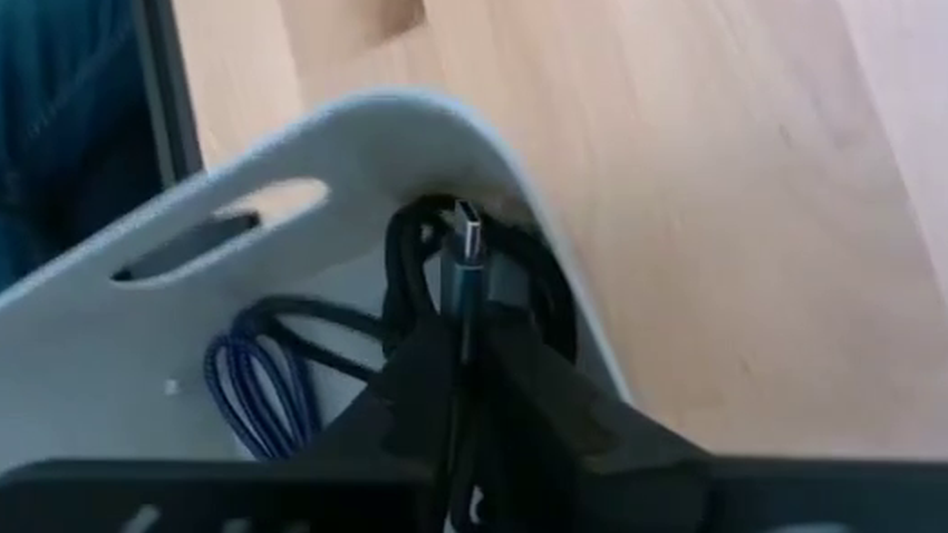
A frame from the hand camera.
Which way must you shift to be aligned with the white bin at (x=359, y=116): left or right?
Left

